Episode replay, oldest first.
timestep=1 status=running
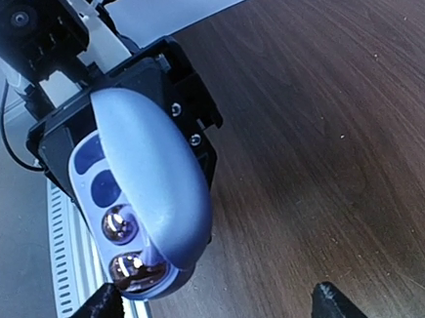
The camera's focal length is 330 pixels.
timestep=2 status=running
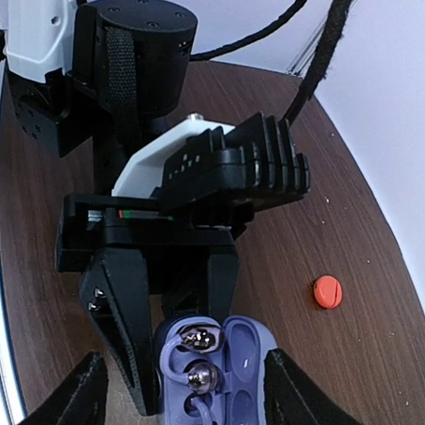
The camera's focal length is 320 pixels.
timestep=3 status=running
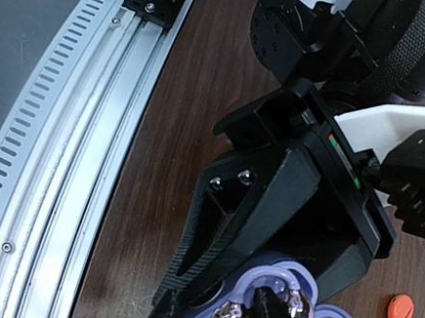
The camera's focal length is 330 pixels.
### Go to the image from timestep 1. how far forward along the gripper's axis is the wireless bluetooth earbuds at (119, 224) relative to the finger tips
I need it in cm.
1.5 cm

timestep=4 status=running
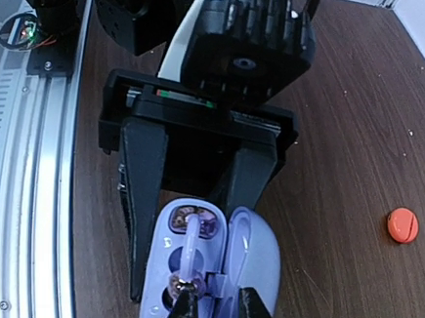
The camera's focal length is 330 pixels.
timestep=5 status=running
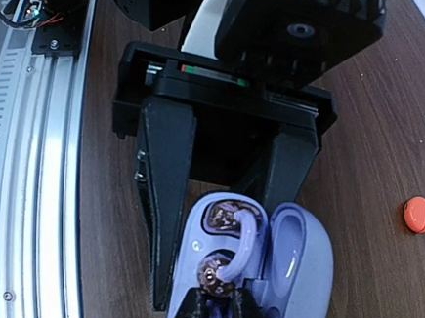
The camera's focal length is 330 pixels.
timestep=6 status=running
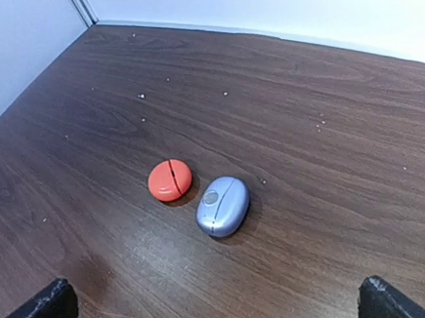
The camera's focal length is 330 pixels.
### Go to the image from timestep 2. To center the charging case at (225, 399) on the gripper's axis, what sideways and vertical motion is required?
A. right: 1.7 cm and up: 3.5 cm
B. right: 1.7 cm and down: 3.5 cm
B

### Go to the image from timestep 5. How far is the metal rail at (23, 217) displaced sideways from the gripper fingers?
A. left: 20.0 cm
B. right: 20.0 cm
A

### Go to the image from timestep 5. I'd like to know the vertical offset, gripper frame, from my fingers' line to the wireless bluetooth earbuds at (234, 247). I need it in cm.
Up: 1.3 cm

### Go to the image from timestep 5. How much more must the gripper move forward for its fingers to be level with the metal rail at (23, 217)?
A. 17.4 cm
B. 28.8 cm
A

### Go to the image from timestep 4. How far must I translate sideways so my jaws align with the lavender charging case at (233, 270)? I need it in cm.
Right: 0.5 cm

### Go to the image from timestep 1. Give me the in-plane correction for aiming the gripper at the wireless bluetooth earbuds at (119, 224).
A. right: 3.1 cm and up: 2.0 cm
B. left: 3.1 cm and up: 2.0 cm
B

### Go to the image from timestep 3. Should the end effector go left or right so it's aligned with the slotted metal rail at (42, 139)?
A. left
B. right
A

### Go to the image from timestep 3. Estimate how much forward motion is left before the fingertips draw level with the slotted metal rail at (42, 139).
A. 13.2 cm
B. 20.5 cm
B

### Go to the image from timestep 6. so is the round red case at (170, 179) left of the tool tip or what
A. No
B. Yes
B

